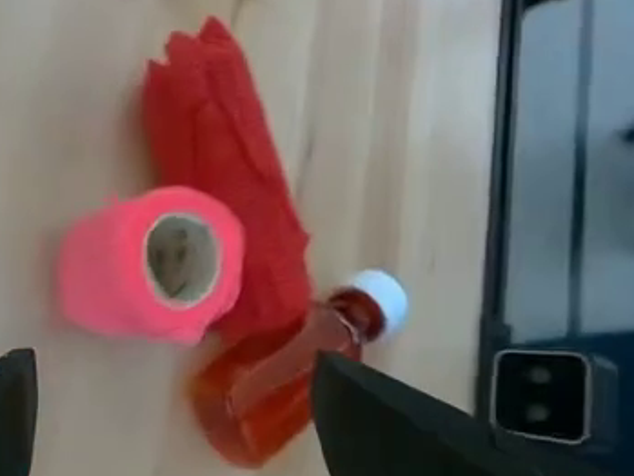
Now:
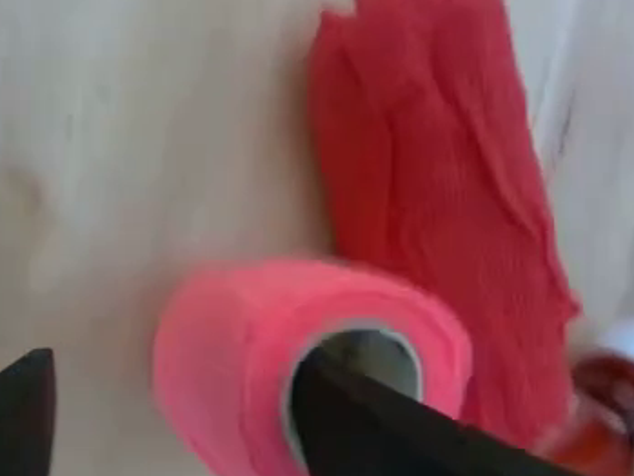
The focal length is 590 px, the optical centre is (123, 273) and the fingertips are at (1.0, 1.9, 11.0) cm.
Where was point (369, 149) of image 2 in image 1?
[180, 137]
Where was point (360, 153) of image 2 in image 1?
[175, 140]
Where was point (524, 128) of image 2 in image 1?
[263, 125]
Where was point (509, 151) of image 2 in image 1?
[256, 138]
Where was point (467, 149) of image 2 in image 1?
[232, 137]
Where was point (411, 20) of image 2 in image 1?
[197, 64]
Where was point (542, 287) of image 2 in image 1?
[284, 219]
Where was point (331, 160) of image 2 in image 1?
[160, 148]
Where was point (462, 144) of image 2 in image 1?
[229, 133]
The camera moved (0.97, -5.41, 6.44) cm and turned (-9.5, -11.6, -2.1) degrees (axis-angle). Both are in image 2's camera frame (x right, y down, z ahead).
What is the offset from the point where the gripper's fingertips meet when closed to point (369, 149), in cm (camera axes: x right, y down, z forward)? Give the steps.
Same point in image 1: (180, 137)
Lens distortion: small
Corrected for the turn = (180, 137) rotated by (9.5, 11.6, 2.1) degrees = (319, 25)
Shift in y = 25 - 149 = -124 px
Pixels from centre = 25 - 273 = -248 px
Depth = (focal length · move down - pixels from centre · move ahead) / shift = (590 · (-5.41) - (-248) · 6.44) / (-124) = (-3191.9 - (-1597.12)) / (-124) = -1594.78 / (-124) = 12.9 cm
Right of the camera = (x - centre x) · depth / focal length = (369 - 123) · 12.9 / 590 = 5.4 cm
Down from the camera = (y - centre y) · depth / focal length = (149 - 273) · 12.9 / 590 = -2.7 cm
From the fingertips = (right, down, depth) - fingertips = (5.4, -2.7, 12.9) - (1.0, 1.9, 11.0) = (4.4, -4.6, 1.9) cm
Would closing now pinch that exact spot? no
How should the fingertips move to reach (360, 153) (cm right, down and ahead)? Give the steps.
Same point in image 1: (175, 140)
Lens distortion: small
Corrected for the turn = (175, 140) rotated by (9.5, 11.6, 2.1) degrees = (313, 28)
Shift in y = 28 - 153 = -125 px
Pixels from centre = 28 - 273 = -245 px
Depth = (focal length · move down - pixels from centre · move ahead) / shift = (590 · (-5.41) - (-245) · 6.44) / (-125) = (-3191.9 - (-1577.8)) / (-125) = -1614.1 / (-125) = 12.9 cm
Right of the camera = (x - centre x) · depth / focal length = (360 - 123) · 12.9 / 590 = 5.2 cm
Down from the camera = (y - centre y) · depth / focal length = (153 - 273) · 12.9 / 590 = -2.6 cm
From the fingertips = (right, down, depth) - fingertips = (5.2, -2.6, 12.9) - (1.0, 1.9, 11.0) = (4.2, -4.5, 1.9) cm
Would closing now pinch that exact spot? no
